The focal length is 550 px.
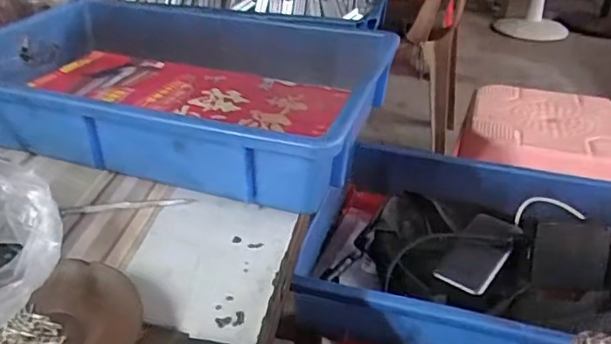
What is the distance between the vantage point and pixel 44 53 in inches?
26.57

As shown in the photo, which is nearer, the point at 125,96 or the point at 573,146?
the point at 125,96

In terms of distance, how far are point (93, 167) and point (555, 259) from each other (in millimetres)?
483

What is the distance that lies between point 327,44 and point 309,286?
0.298 meters

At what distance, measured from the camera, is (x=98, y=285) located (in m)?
0.352

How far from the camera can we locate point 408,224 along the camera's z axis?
678 mm

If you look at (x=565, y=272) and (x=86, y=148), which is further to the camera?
(x=565, y=272)

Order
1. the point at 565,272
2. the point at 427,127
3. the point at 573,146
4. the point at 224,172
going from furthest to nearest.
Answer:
1. the point at 427,127
2. the point at 573,146
3. the point at 565,272
4. the point at 224,172

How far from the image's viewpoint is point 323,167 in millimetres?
413

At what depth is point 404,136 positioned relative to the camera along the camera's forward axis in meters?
2.152

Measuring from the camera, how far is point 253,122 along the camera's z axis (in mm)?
592

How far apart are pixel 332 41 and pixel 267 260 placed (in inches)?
13.28

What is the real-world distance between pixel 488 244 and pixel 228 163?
0.324m

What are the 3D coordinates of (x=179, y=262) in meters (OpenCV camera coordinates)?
(-0.092, 0.066, 0.402)

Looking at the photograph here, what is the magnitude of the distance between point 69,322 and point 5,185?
11.3 centimetres

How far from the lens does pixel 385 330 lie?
52.8 centimetres

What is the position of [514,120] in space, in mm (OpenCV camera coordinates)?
(373, -94, 1012)

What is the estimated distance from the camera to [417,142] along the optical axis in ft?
7.174

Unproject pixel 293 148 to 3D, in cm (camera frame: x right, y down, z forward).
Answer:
(-0.9, -1.7, 40.3)

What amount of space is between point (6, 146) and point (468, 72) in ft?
8.525

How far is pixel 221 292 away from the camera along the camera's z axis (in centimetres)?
37.6

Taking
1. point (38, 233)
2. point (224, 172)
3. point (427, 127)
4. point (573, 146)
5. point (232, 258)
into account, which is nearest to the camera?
point (38, 233)

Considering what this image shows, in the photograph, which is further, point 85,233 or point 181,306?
point 85,233
